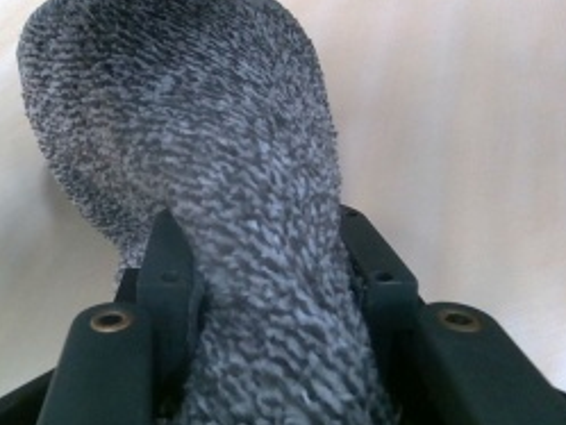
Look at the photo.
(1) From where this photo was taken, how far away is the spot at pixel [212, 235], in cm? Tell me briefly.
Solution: About 7.4cm from the camera.
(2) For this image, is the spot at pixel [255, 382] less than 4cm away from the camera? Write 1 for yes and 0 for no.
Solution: 0
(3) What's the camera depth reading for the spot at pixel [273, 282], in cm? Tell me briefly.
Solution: Maybe 6.9cm.
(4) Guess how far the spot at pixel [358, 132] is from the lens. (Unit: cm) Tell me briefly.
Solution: The depth is 19.6cm.
